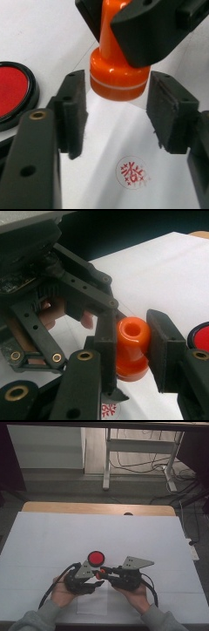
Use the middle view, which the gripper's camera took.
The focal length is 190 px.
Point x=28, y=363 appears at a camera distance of 11.5 cm.
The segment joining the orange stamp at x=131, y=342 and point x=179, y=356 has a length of 2.3 cm.
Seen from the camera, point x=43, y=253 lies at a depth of 12.4 cm.
